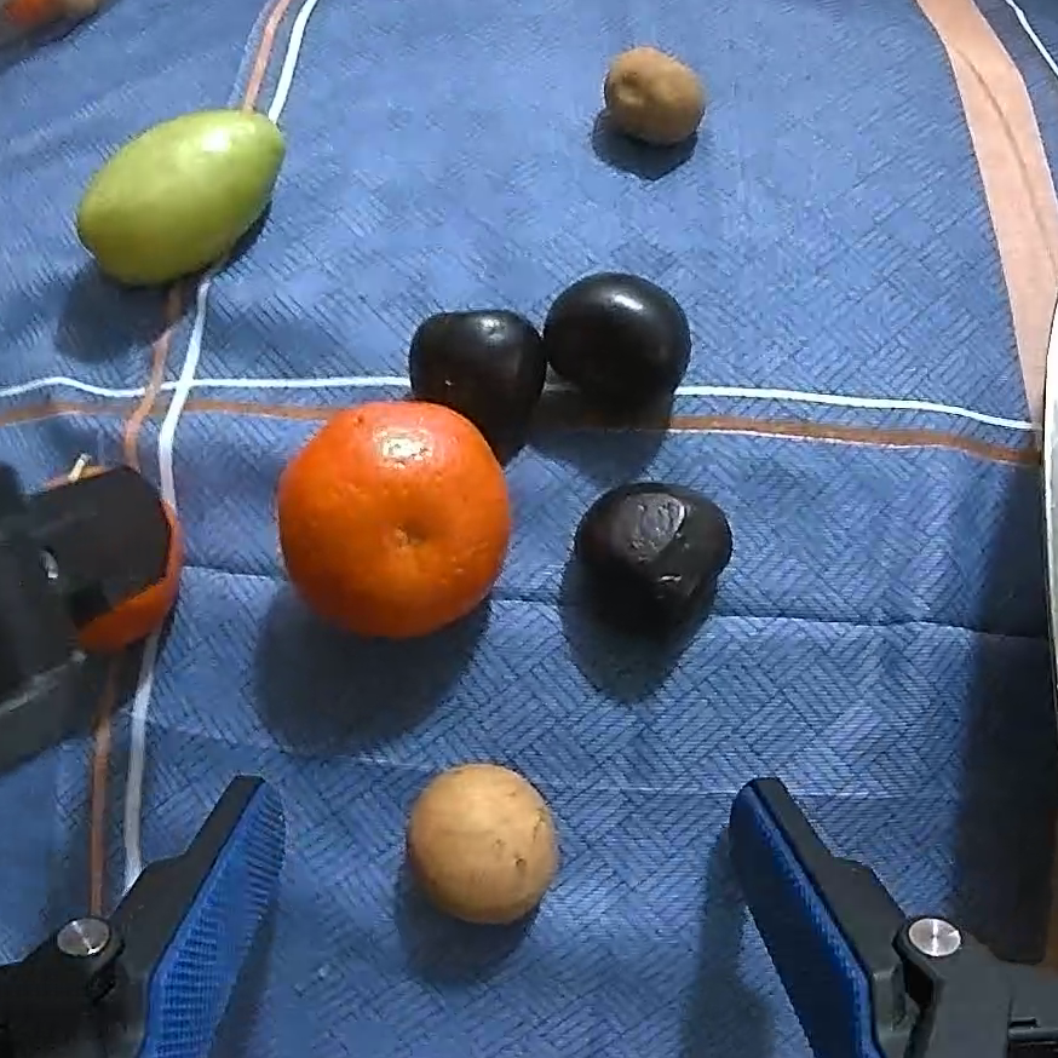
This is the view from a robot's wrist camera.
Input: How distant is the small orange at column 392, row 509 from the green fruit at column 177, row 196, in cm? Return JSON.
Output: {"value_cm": 10}
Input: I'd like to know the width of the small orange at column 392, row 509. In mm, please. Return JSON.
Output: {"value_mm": 37}
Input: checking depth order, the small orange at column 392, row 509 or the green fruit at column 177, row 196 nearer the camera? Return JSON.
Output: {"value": "small orange"}
